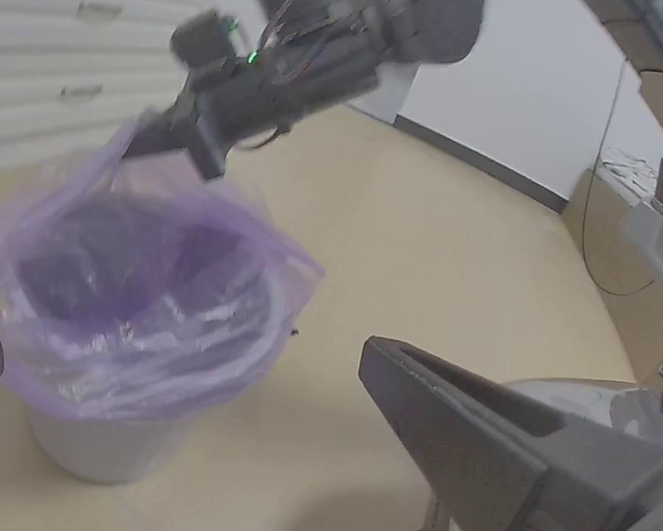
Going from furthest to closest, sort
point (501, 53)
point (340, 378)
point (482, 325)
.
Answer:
point (501, 53)
point (482, 325)
point (340, 378)

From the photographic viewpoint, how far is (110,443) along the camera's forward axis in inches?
11.49

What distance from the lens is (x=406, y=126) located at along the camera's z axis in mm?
2448

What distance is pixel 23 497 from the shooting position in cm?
29.9

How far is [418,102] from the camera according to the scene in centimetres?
237.0

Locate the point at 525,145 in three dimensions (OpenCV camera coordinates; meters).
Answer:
(1.145, -0.607, 2.254)

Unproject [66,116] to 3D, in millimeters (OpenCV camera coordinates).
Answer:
(-546, -296, 661)

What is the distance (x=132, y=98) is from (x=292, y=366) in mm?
715

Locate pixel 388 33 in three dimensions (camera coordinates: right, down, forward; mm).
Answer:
(49, -153, 252)

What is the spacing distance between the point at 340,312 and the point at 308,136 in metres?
1.013

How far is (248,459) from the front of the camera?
474 mm

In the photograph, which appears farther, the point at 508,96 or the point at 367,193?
the point at 508,96

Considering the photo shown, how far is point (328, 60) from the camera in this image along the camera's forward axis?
0.249 metres

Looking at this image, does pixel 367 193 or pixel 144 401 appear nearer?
pixel 144 401

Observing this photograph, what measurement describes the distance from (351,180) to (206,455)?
3.488ft

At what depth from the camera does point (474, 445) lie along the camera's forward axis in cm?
7.6

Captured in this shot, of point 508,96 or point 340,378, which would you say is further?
point 508,96

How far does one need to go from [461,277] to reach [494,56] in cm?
166.4

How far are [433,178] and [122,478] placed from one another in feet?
5.656

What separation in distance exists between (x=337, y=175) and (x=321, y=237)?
446 millimetres

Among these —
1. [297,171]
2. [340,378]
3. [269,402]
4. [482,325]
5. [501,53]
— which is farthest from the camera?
[501,53]

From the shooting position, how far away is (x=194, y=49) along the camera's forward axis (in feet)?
0.736

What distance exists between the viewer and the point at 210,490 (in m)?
0.420
